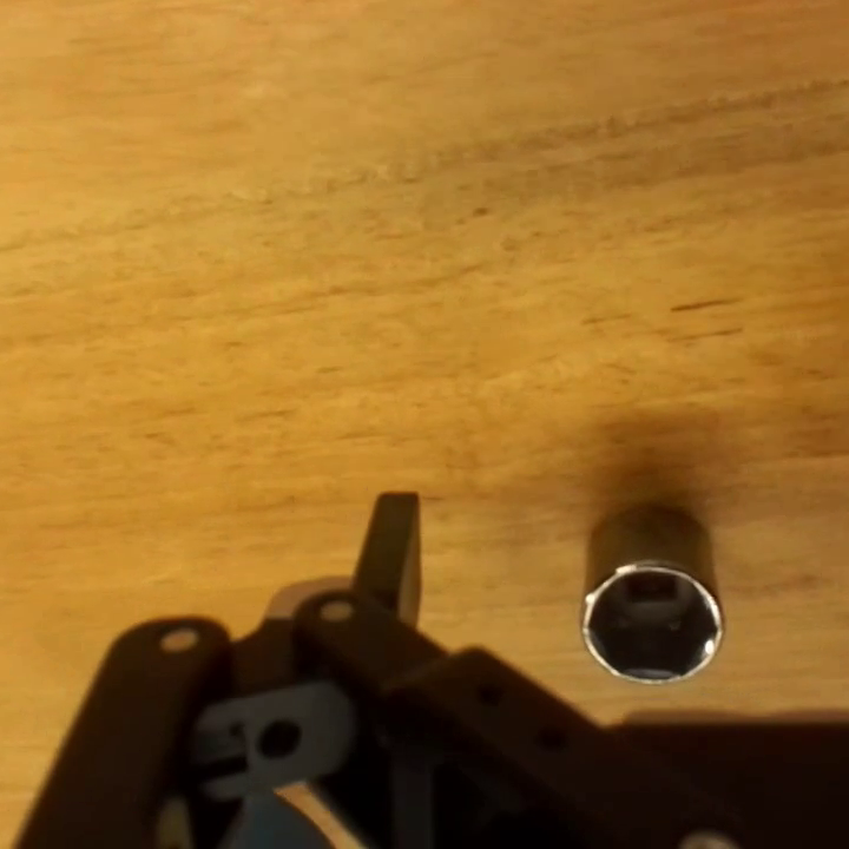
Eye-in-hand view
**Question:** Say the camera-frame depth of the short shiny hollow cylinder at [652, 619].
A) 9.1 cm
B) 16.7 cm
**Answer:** B)

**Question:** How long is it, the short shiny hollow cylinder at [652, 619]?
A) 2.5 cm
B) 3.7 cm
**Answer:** B)

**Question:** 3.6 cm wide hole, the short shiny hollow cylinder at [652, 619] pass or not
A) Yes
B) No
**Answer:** A)

